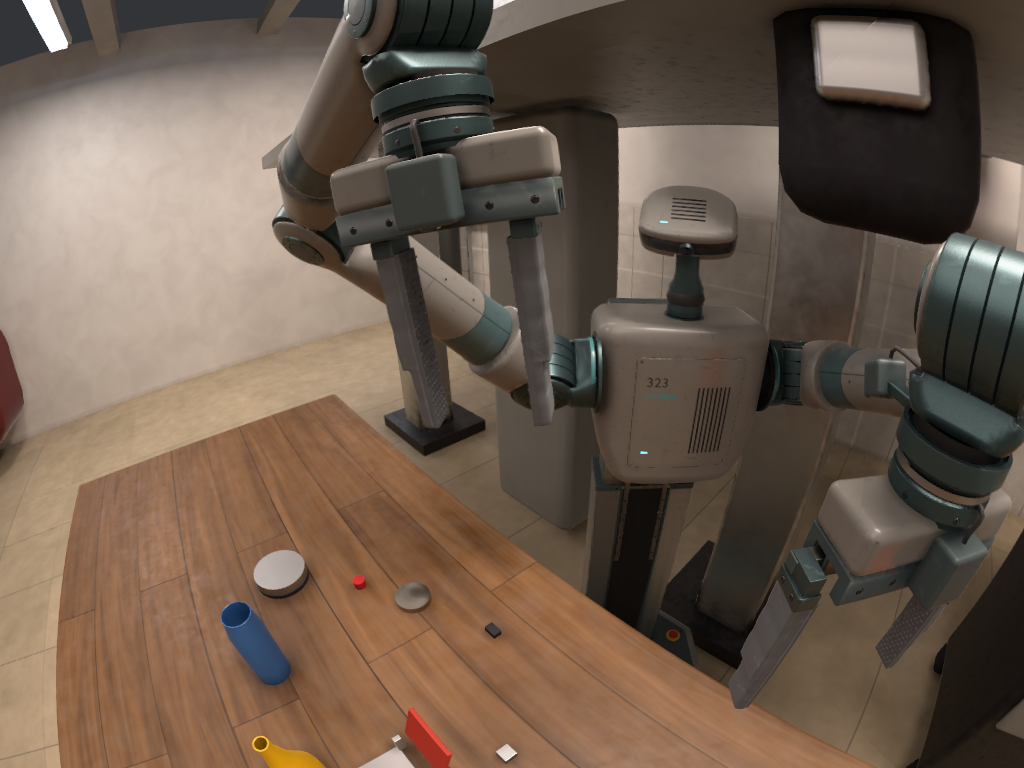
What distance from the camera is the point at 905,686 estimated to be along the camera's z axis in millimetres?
1024

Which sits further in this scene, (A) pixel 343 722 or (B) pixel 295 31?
(B) pixel 295 31

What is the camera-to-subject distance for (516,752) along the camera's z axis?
50.6cm

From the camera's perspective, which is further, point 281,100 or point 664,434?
point 281,100

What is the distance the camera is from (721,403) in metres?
0.70

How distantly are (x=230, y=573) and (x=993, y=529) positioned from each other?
1186mm

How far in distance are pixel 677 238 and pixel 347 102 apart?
49.5 cm

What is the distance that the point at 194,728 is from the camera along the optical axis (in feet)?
1.55

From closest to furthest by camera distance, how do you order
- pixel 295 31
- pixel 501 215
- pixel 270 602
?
1. pixel 501 215
2. pixel 270 602
3. pixel 295 31

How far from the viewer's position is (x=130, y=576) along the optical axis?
75.7cm

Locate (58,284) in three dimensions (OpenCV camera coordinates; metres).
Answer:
(-4.613, -1.012, 2.885)

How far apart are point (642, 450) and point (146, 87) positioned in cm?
549.1

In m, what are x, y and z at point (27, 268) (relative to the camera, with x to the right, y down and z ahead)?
(-4.878, -1.163, 2.572)

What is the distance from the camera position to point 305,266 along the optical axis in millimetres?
4814

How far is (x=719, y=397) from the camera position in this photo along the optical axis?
0.69m

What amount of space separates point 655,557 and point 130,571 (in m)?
1.36

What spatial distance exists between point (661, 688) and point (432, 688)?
14.81 inches

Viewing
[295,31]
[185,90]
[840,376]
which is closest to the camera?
[840,376]

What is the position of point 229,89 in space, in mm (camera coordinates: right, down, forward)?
(-3031, -3159, 3484)

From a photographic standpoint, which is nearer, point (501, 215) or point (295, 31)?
point (501, 215)

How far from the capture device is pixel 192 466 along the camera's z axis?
1.21 m

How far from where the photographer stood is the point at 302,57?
3.85 m

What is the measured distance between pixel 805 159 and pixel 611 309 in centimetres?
41.4
